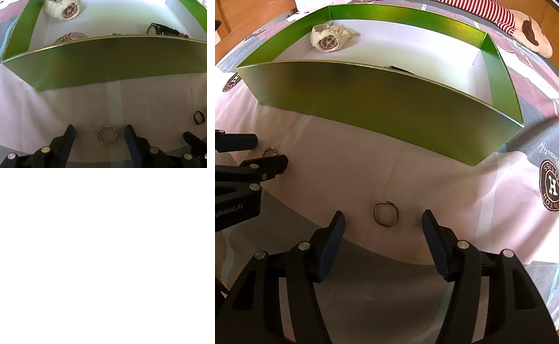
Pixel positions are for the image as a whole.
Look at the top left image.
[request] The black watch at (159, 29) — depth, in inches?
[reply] 5.4 in
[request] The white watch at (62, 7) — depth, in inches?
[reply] 5.8 in
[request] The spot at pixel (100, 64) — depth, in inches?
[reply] 4.0 in
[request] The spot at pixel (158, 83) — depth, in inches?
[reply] 5.6 in
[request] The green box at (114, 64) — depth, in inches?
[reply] 4.2 in
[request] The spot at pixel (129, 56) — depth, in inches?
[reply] 3.8 in
